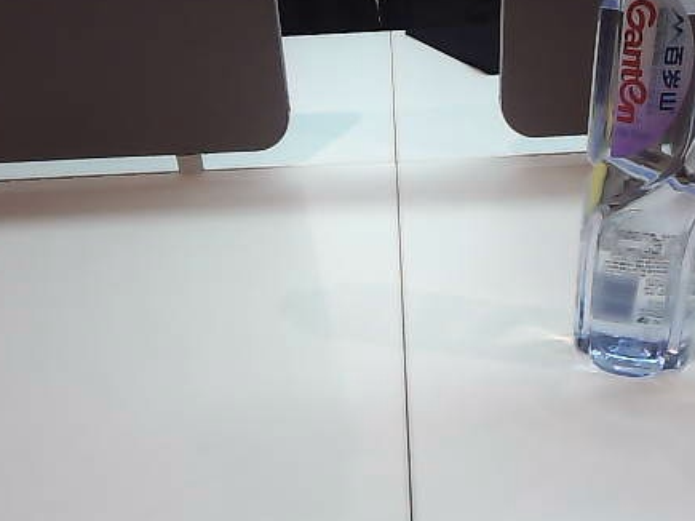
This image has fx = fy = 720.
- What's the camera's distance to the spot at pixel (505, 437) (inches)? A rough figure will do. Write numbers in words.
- Fourteen inches.
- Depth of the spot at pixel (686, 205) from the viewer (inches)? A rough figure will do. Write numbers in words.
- Thirteen inches.
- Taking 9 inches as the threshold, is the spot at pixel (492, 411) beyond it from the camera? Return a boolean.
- True
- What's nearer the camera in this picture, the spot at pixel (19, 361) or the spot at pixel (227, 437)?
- The spot at pixel (227, 437).
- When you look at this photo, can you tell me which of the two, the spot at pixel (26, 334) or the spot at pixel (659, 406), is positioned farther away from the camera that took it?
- The spot at pixel (26, 334).
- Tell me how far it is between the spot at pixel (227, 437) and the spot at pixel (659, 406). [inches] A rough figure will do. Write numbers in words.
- Nine inches.
